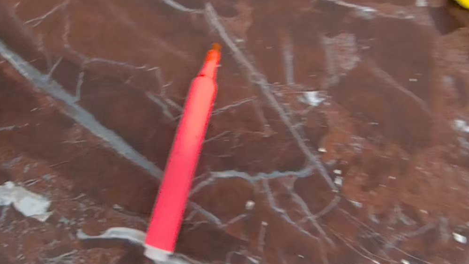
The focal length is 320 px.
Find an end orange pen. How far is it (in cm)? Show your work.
Location: (170, 205)
Edge pixels: (155, 259), (213, 44)
Size in pixels = √((213 - 155)² + (259 - 44)²) = 223 px
Physical size ≈ 12.6 cm
Distance = focal length · physical size / size in pixels = 320 · 12.6 / 223 = 18.1 cm
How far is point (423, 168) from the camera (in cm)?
20.9
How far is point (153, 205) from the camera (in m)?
0.179
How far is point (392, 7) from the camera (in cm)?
23.5
